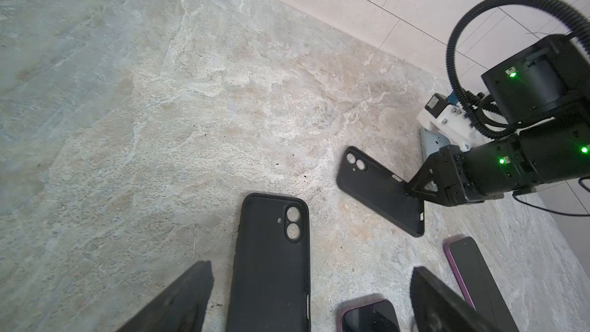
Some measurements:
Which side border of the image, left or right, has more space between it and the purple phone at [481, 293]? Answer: Left.
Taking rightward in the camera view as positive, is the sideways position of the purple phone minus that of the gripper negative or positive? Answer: Positive.
